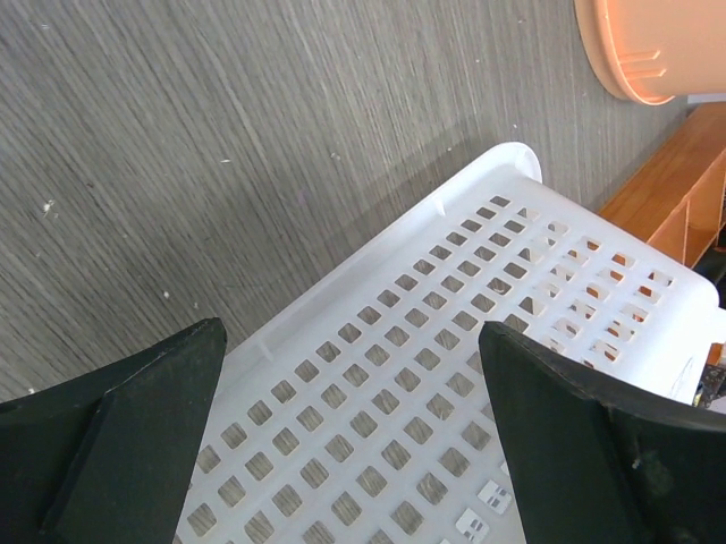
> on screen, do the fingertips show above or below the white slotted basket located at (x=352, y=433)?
Above.
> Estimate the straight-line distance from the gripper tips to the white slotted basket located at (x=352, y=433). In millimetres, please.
Approx. 33 millimetres.
